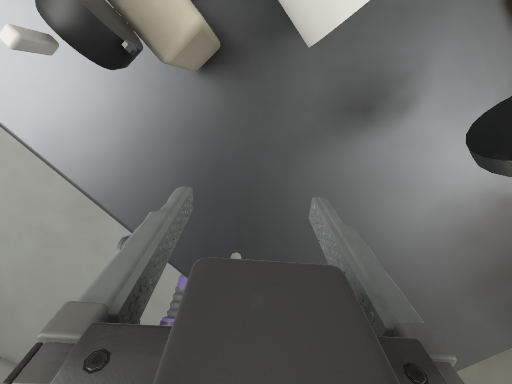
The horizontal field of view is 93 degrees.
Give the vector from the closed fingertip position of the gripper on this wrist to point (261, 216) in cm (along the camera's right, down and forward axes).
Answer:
(1.1, 2.9, 19.2)

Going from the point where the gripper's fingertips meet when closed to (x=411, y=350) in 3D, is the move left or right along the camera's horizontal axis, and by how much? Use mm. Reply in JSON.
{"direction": "right", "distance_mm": 39}

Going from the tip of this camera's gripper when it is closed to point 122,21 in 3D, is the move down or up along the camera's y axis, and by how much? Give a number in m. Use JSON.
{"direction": "up", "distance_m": 0.128}

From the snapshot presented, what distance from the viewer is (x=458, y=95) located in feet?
0.977

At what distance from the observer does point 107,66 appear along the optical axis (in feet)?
0.516

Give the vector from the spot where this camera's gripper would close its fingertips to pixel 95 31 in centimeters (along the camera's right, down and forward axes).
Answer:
(-8.8, -9.8, -3.2)

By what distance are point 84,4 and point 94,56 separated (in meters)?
0.026

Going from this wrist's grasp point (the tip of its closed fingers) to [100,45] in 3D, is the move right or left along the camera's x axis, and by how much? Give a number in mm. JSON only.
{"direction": "left", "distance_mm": 89}

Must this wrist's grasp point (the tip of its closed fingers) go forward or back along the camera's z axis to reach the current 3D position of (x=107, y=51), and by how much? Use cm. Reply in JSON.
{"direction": "back", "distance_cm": 2.2}

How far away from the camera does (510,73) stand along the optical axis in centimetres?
28.9

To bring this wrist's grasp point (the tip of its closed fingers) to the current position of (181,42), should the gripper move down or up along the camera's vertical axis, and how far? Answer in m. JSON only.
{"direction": "up", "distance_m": 0.117}

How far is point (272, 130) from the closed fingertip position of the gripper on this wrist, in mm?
168

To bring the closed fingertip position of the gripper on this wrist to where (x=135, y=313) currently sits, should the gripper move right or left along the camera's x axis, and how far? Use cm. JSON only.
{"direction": "left", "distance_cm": 3.8}

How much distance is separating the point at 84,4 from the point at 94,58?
0.027 meters

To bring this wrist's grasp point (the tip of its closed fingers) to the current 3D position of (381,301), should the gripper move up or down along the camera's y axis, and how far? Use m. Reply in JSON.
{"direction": "down", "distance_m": 0.030}

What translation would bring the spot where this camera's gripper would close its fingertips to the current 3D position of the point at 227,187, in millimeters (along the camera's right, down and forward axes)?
(-38, -14, 173)

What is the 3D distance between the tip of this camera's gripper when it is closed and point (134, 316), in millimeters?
101

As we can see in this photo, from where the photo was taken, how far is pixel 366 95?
0.296 meters

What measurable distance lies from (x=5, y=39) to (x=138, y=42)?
72 mm

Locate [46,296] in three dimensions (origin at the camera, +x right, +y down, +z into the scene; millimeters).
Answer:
(-1241, 619, 1438)
